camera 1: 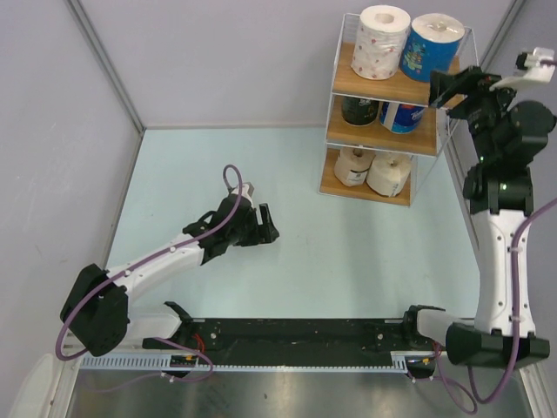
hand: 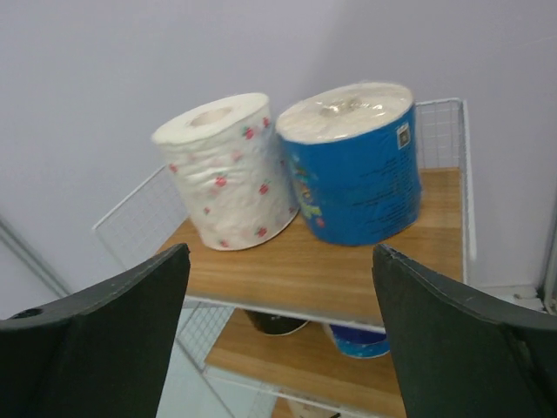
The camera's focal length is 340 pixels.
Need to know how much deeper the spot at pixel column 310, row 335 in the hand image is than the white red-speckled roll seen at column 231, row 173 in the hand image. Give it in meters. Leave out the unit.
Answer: 0.13
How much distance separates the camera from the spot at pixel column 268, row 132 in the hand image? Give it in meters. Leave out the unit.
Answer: 0.30
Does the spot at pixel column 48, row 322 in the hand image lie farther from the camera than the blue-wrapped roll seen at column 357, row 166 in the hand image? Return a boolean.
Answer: False
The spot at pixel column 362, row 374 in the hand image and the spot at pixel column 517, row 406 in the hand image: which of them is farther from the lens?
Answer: spot at pixel column 362, row 374 in the hand image
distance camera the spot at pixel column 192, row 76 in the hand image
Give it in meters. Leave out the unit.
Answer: 0.54
